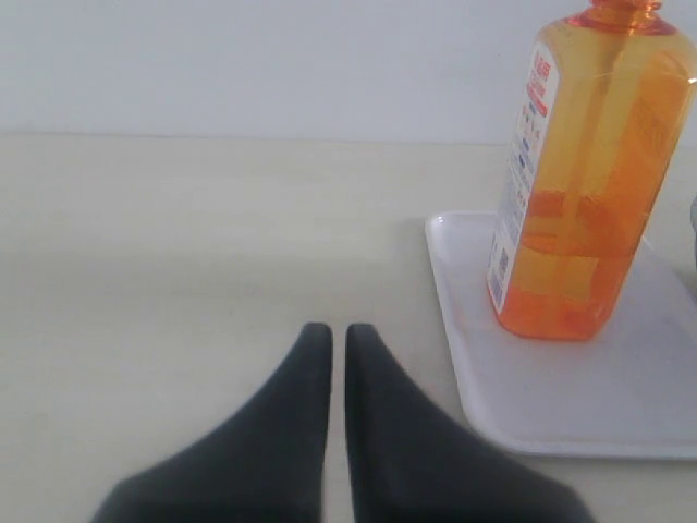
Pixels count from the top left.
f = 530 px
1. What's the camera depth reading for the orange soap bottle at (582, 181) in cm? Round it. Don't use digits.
thirty-two centimetres
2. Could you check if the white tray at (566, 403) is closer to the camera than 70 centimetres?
yes
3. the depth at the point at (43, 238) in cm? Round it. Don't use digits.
forty-eight centimetres
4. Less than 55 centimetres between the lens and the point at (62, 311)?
yes
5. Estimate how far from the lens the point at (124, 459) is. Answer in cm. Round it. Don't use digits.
thirty centimetres
